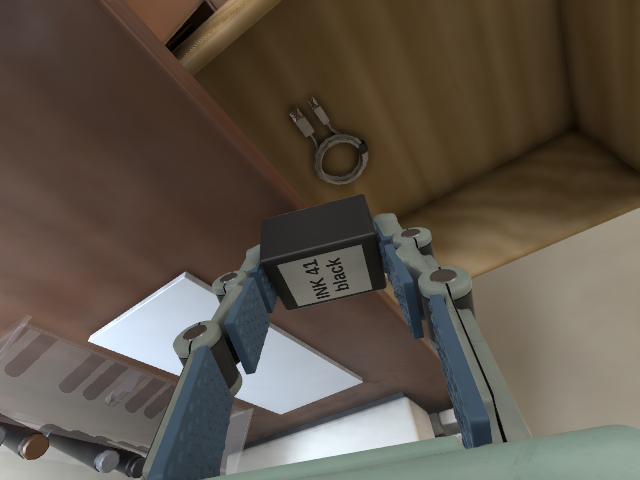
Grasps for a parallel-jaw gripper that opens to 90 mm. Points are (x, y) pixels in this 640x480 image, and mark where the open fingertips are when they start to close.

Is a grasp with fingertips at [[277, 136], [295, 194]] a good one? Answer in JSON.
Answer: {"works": false, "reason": "misses"}

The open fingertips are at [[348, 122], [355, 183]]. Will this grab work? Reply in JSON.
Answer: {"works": true}

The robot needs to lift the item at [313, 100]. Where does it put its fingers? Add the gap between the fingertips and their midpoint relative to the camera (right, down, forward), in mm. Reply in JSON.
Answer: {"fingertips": [[307, 160], [369, 140]], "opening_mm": 82, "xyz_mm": [24, -114, 440]}

